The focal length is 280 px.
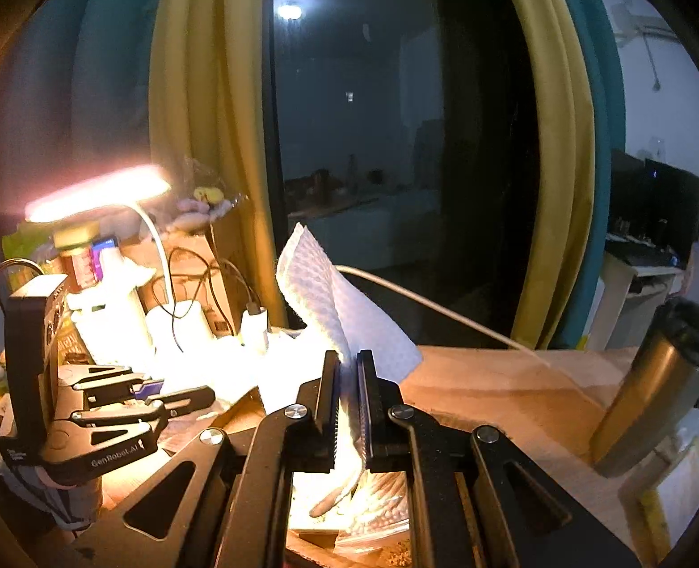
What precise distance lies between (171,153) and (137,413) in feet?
1.372

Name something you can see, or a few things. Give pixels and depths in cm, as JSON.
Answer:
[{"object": "wooden desk", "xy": [497, 385], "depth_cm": 27.5}]

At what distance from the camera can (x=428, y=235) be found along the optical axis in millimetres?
723

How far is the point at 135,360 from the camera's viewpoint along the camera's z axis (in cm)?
27.1

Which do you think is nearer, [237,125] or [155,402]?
[155,402]

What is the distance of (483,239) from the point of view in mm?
727

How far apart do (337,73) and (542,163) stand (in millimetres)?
556

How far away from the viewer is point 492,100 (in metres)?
0.577

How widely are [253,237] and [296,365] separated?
0.333 meters

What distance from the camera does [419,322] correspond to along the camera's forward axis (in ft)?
2.539

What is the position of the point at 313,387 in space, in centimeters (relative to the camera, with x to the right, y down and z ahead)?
(-1.3, 3.8, 9.6)

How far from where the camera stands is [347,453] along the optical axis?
0.336 feet

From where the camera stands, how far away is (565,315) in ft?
2.208

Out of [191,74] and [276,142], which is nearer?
[191,74]

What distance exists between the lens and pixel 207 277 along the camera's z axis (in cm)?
35.0

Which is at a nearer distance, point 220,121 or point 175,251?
point 175,251

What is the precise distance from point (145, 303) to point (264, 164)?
290 mm

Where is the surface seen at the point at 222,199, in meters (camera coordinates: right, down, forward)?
(-0.196, -0.131, 0.382)
